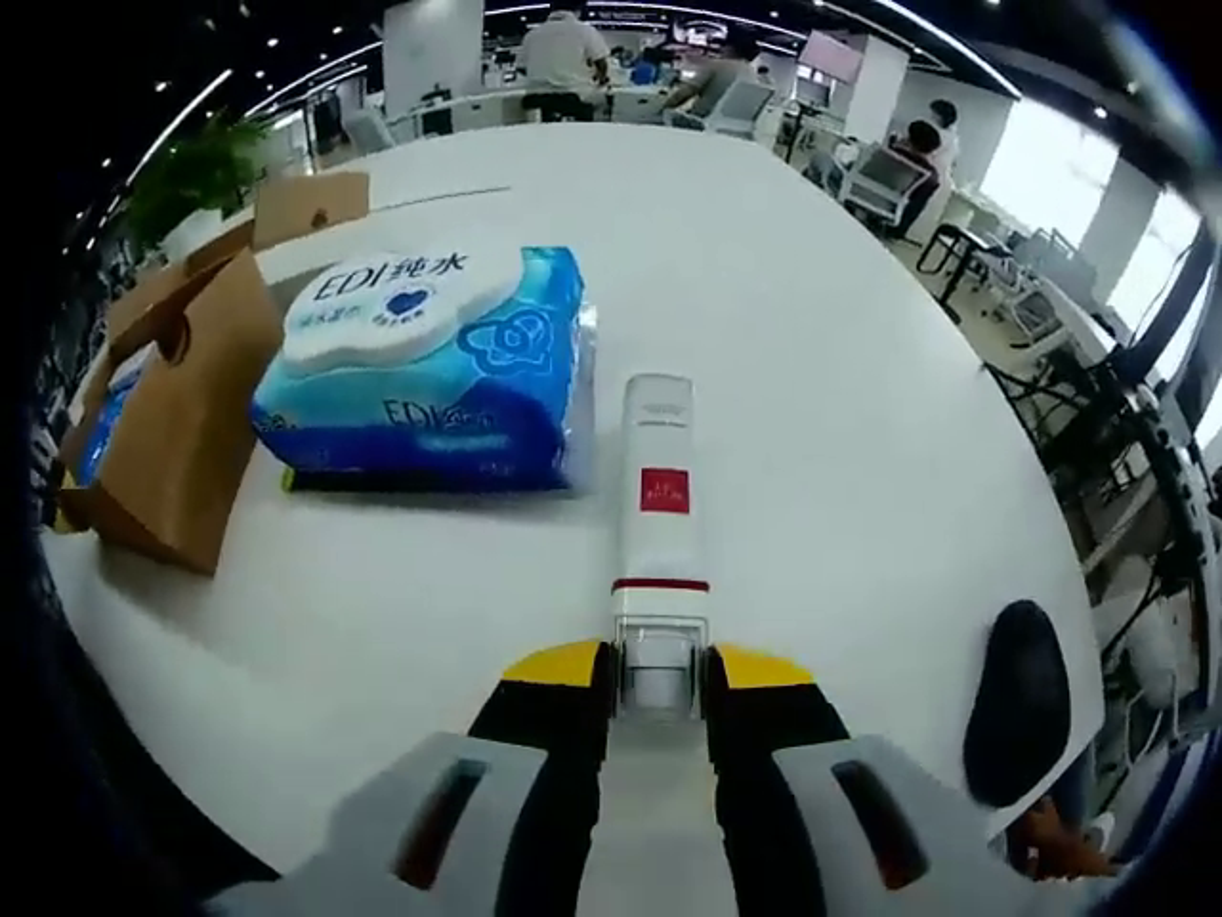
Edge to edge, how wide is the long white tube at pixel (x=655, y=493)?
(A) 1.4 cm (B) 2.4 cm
(B)
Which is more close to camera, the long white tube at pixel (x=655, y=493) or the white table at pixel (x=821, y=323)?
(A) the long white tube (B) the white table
(A)
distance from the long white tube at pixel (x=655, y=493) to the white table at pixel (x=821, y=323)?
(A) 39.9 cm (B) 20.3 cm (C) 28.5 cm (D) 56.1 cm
(B)
